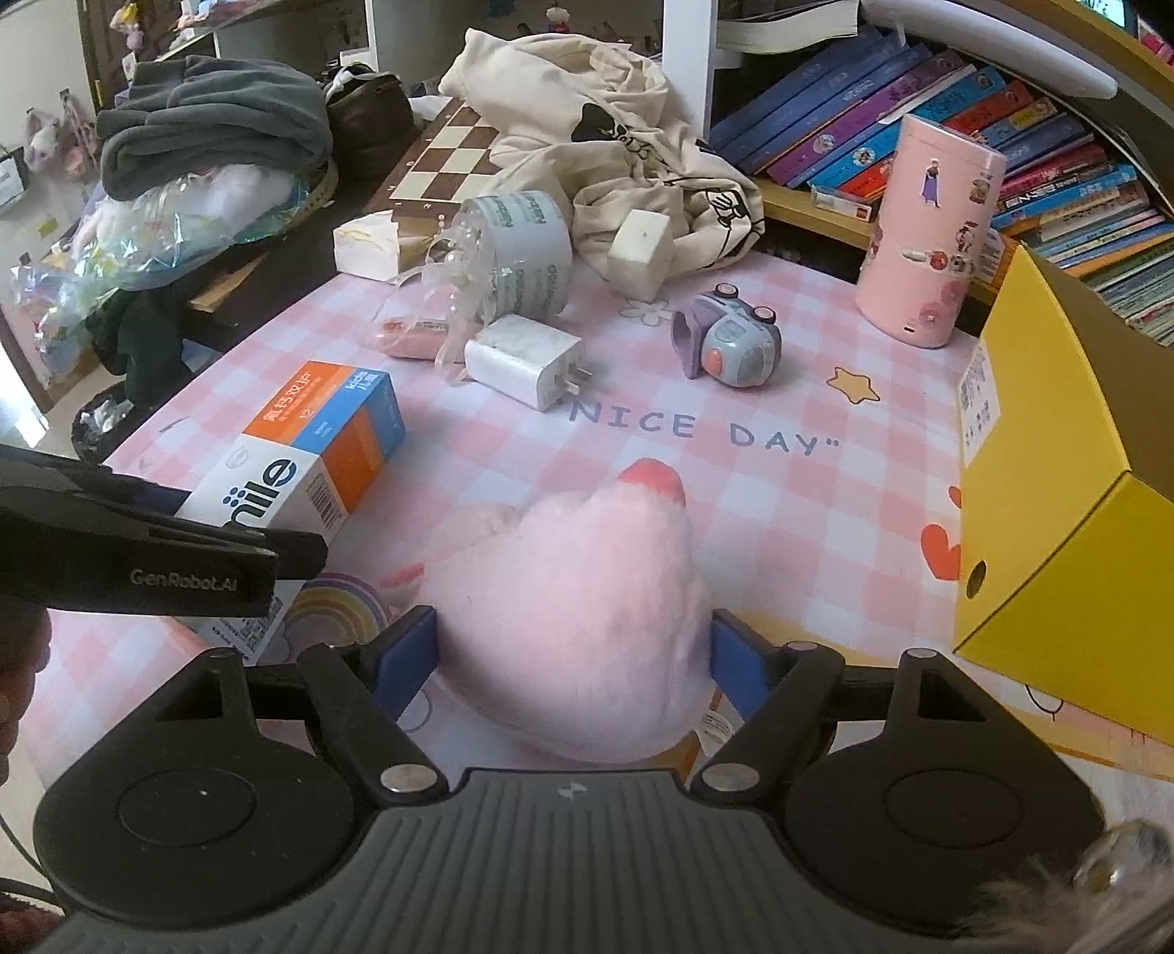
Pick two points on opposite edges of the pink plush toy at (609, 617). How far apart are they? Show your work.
Real span ~ 6.8 cm
Edge pixels: (440, 663), (709, 591)
Apparent span = sqrt((709 - 440)**2 + (663 - 591)**2) = 278 px
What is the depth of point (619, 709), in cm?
11.4
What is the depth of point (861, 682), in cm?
8.0
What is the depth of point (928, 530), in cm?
23.1
